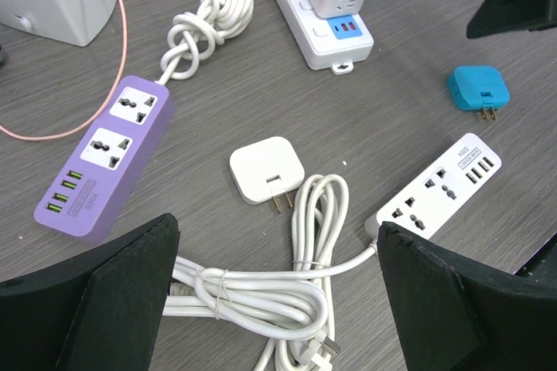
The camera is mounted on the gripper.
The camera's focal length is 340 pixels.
How far must you still advance to be level with the white power strip at (425,205)? Reply in plain English.
Answer:
Roughly 107 millimetres.
Does aligning the hand with the white power strip at (425,205) involve moving right? Return a boolean.
Answer:
True
Please report the left/right offset of the blue plug at (476,85) from the gripper. Reply in plain English.
Answer:
For the blue plug at (476,85): 236 millimetres to the right.
